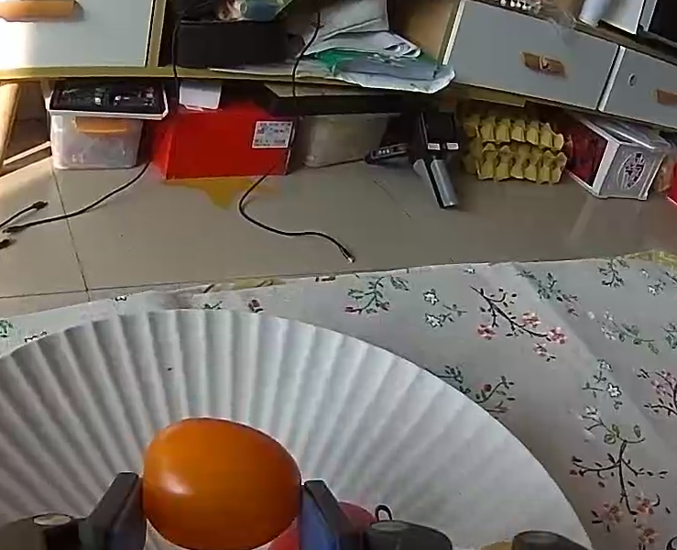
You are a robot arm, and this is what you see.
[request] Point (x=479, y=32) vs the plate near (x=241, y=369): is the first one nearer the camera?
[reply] No
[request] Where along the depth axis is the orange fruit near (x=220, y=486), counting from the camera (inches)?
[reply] ~5.1 inches
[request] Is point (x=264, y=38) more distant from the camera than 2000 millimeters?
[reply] No
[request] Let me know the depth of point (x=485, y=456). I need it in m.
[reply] ~0.219 meters
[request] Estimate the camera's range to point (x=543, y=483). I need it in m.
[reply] ~0.209 meters
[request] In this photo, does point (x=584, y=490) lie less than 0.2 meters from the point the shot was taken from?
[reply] No
